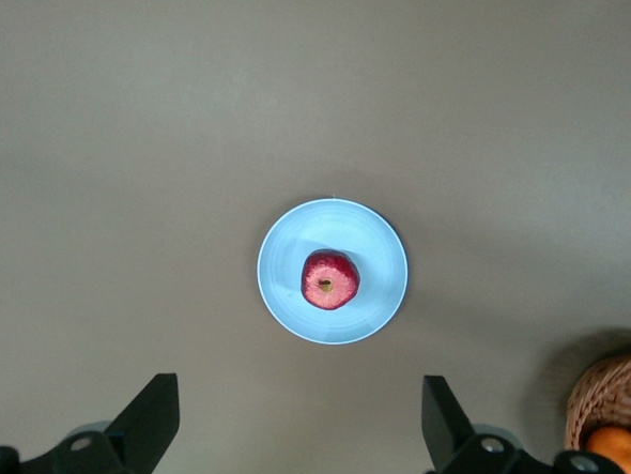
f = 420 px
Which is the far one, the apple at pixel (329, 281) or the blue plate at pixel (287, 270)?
blue plate

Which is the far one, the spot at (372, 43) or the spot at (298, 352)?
spot at (298, 352)

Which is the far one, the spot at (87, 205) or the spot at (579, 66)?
spot at (87, 205)

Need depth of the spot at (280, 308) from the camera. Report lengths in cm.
57.5

